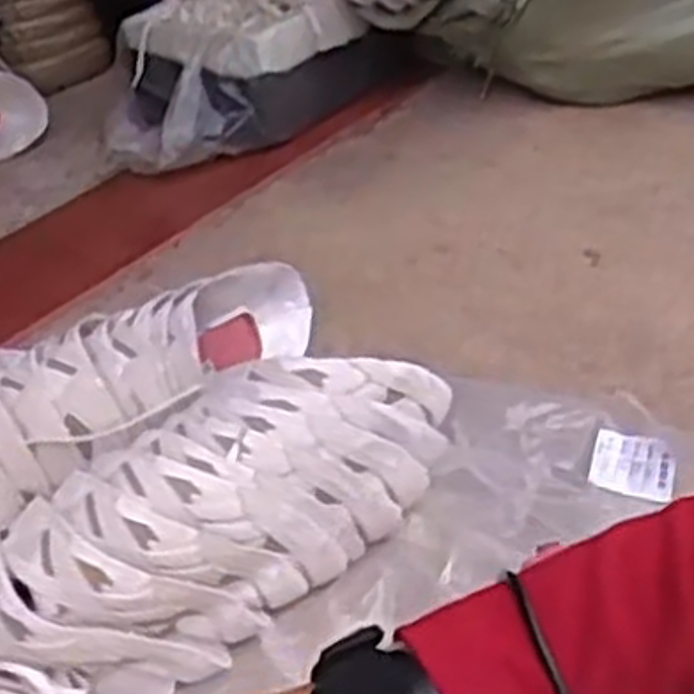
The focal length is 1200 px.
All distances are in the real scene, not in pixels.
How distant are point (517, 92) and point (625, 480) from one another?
81.2 centimetres

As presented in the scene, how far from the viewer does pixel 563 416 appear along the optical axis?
1136 millimetres

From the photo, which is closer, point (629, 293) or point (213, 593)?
point (213, 593)

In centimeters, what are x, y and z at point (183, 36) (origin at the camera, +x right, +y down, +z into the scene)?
(-21.9, -41.7, 162.6)

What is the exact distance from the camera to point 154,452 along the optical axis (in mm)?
987

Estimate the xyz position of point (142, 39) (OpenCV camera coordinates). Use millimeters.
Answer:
(-279, -422, 1667)

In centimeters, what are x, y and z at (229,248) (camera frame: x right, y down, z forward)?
(-14.2, -11.9, 147.3)

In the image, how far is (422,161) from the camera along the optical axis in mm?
1664

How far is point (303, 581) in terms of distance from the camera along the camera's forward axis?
1.013m

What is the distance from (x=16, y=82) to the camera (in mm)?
1754

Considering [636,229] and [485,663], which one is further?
[636,229]

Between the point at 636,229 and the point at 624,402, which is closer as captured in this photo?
the point at 624,402

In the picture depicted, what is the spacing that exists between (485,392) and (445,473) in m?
0.091

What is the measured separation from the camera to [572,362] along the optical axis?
129.8cm

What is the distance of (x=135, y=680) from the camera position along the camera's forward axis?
94.2cm

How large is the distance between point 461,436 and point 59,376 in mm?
367

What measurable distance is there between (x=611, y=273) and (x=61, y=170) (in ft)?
2.509

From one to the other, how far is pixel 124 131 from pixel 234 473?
820mm

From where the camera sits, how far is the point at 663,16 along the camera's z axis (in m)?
1.634

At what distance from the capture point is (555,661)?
385 millimetres

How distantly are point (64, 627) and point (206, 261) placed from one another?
2.072ft

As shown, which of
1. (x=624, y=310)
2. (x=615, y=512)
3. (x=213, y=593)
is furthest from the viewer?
(x=624, y=310)

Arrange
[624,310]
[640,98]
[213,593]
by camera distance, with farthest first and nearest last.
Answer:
[640,98], [624,310], [213,593]
